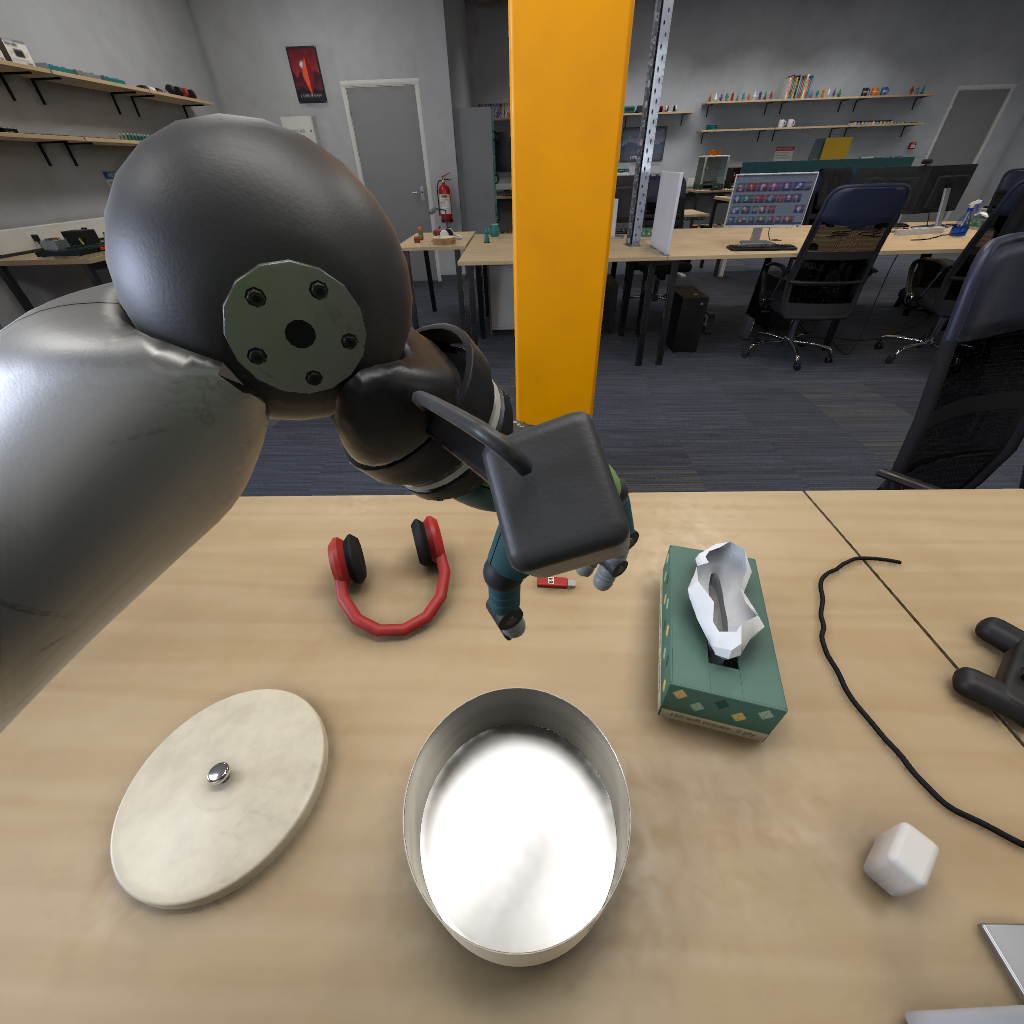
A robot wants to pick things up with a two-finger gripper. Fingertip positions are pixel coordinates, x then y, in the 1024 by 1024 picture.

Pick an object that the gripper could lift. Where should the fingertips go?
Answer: [[863, 834], [928, 887]]

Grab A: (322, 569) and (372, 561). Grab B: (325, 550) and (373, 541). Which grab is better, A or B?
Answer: A

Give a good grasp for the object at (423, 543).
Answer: [[320, 574], [373, 558]]

